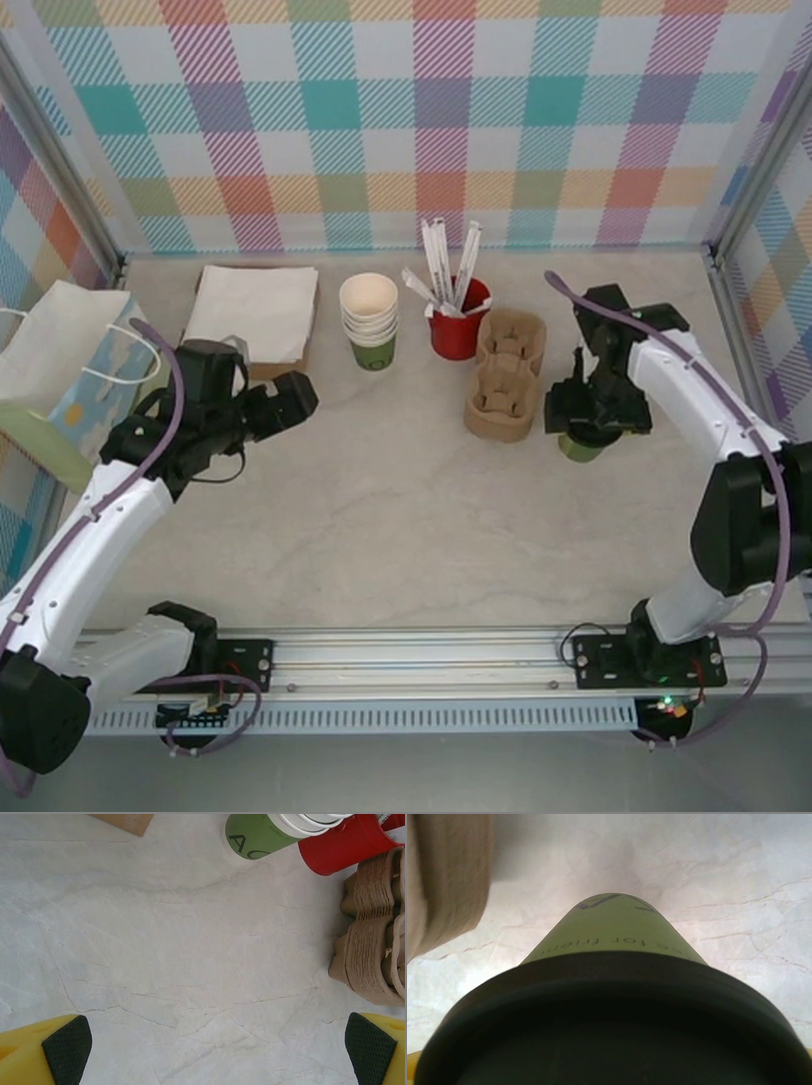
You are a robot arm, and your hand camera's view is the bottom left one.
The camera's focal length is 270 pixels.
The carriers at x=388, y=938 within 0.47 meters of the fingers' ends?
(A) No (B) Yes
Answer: B
